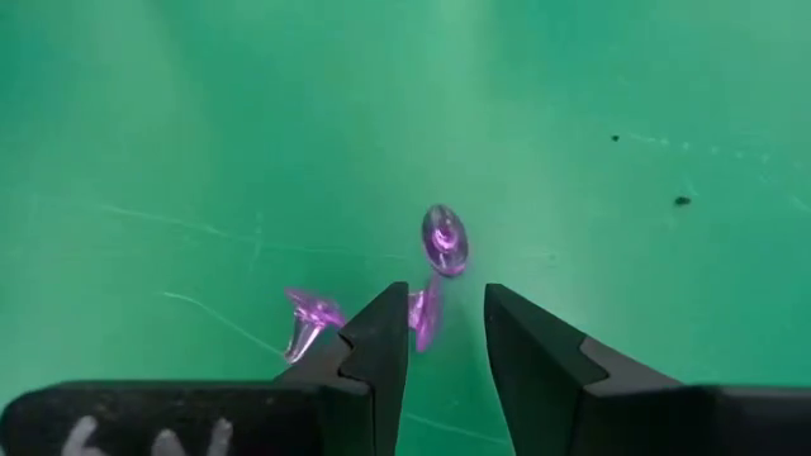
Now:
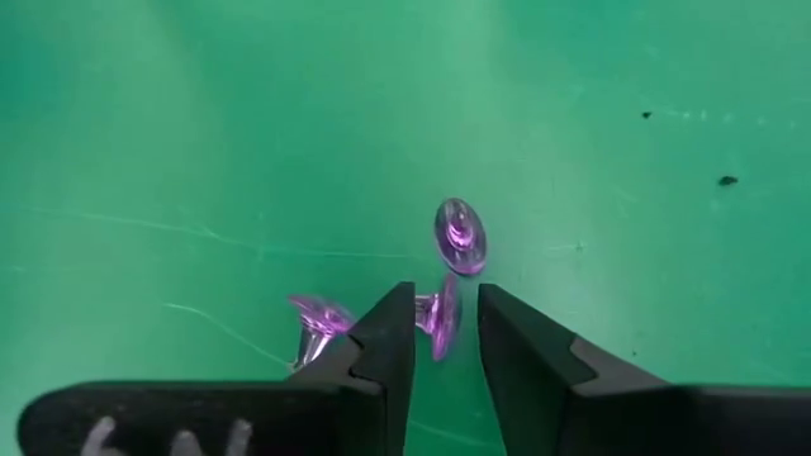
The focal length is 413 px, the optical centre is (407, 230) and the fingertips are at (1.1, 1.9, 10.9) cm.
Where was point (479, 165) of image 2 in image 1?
[463, 175]
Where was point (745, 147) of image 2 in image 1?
[698, 172]
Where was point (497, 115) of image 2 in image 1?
[480, 130]
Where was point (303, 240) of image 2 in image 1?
[298, 237]
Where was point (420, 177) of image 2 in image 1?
[408, 184]
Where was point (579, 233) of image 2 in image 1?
[552, 242]
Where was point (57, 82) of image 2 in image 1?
[54, 78]
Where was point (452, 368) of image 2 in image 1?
[432, 358]
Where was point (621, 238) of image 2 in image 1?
[589, 248]
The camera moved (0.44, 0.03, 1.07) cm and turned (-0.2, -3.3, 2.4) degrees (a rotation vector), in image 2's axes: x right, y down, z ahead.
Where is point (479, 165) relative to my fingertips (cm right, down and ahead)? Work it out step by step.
Match in image 1: (463, 175)
Lens distortion: small
With the camera's turn undone = (463, 175) rotated by (0.2, 3.3, -2.4) degrees = (485, 170)
Shift in x = 485 - 479 = 6 px, too small to triangulate
Depth by eye ≈ 13.5 cm
Right of the camera = (x - centre x) · depth / focal length = (479 - 407) · 13.5 / 413 = 2.4 cm
Down from the camera = (y - centre y) · depth / focal length = (165 - 230) · 13.5 / 413 = -2.1 cm
From the fingertips = (right, down, depth) - fingertips = (2.4, -2.1, 13.5) - (1.1, 1.9, 10.9) = (1.3, -4.0, 2.6) cm
If I closed now, would that point be between the fingertips? no
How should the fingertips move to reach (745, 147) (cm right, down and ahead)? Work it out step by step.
Match in image 1: (698, 172)
Lens distortion: small
With the camera's turn undone = (698, 172) rotated by (0.2, 3.3, -2.4) degrees = (732, 155)
Shift in x = 732 - 745 = -13 px
Pixels from centre = 732 - 407 = 325 px
Depth = (focal length · move right - pixels from centre · move ahead) / shift = (413 · 0.44 - 325 · 1.07) / (-13) = (181.72 - 347.75) / (-13) = -166.03 / (-13) = 12.8 cm
Right of the camera = (x - centre x) · depth / focal length = (745 - 407) · 12.8 / 413 = 10.5 cm
Down from the camera = (y - centre y) · depth / focal length = (147 - 230) · 12.8 / 413 = -2.6 cm
From the fingertips = (right, down, depth) - fingertips = (10.5, -2.6, 12.8) - (1.1, 1.9, 10.9) = (9.4, -4.5, 1.9) cm
If I closed now, would that point be between the fingertips? no
